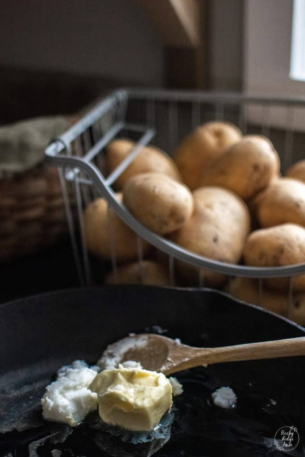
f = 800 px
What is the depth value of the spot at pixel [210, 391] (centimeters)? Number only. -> 64.1
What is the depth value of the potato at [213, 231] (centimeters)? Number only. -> 73.5
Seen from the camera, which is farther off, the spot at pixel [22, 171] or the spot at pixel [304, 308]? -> spot at pixel [22, 171]
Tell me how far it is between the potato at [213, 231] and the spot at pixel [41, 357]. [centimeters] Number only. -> 19.3
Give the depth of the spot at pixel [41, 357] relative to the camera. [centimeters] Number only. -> 67.6
